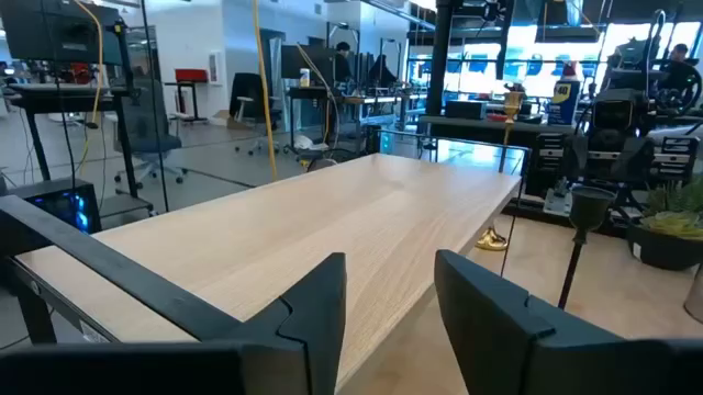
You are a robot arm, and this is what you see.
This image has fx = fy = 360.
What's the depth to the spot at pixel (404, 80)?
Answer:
It's roughly 497.7 centimeters from the lens.
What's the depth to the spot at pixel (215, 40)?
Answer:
It's roughly 522.4 centimeters from the lens.
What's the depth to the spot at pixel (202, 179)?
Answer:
It's roughly 371.4 centimeters from the lens.
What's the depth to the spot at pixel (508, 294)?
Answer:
It's roughly 7.4 centimeters from the lens.
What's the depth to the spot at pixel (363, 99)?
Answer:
It's roughly 456.4 centimeters from the lens.
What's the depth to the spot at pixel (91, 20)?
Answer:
It's roughly 221.3 centimeters from the lens.
